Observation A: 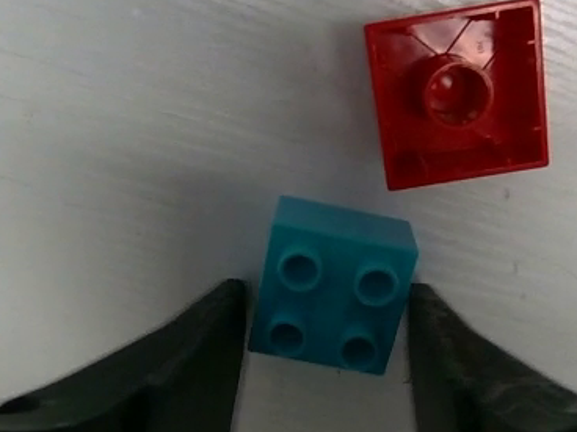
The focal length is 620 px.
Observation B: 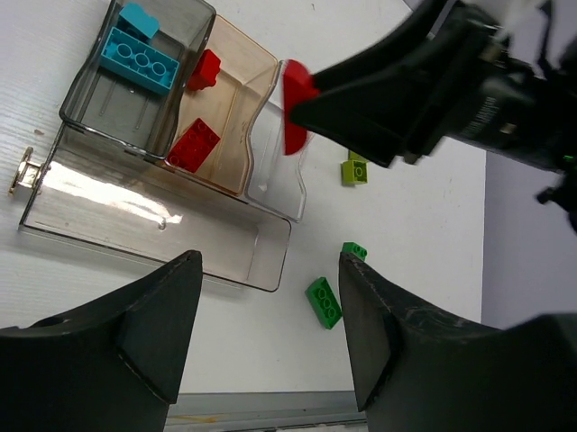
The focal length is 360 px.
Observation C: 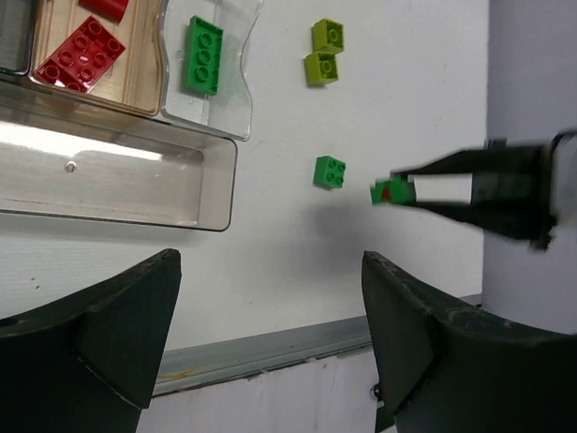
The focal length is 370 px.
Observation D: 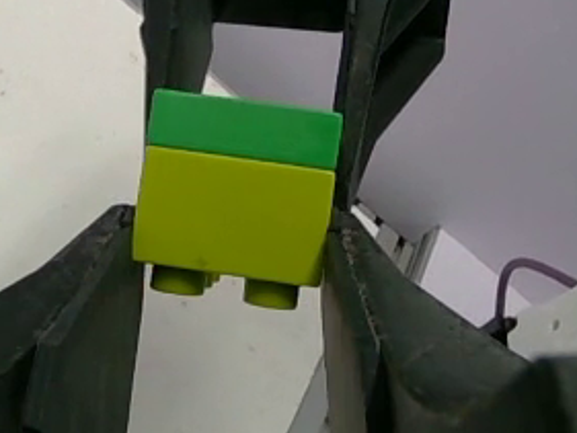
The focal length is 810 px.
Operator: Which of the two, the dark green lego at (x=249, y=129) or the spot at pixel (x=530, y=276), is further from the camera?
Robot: the spot at pixel (x=530, y=276)
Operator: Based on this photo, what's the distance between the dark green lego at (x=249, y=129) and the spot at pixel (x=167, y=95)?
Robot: about 1.5cm
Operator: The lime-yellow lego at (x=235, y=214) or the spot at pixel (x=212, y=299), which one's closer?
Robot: the lime-yellow lego at (x=235, y=214)
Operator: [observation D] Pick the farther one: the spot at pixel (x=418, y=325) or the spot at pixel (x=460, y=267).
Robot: the spot at pixel (x=460, y=267)
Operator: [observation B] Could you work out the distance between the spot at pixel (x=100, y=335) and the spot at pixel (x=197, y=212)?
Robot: about 31.6cm
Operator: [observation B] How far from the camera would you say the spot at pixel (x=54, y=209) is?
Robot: about 29.7cm
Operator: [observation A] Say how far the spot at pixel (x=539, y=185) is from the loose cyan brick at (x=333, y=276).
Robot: about 5.3cm
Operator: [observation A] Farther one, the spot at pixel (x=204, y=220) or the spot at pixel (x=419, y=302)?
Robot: the spot at pixel (x=204, y=220)
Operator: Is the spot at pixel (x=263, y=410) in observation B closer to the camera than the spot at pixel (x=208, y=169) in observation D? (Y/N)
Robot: N
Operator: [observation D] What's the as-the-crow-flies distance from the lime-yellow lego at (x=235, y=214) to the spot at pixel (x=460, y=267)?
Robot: about 67.9cm
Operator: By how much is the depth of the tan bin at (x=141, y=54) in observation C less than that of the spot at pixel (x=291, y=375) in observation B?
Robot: 12.6cm
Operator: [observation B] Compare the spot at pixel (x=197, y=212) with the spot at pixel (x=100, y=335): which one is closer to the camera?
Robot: the spot at pixel (x=100, y=335)
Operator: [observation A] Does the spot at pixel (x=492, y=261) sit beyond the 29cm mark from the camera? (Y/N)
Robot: N
